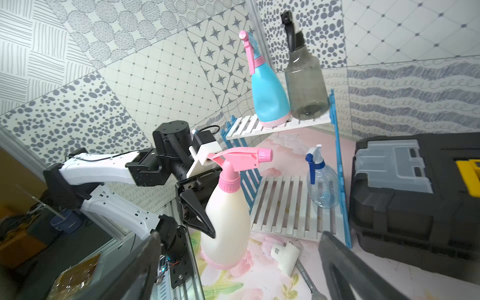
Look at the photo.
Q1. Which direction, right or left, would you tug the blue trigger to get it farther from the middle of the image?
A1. right

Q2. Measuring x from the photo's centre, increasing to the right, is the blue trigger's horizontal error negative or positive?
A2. positive

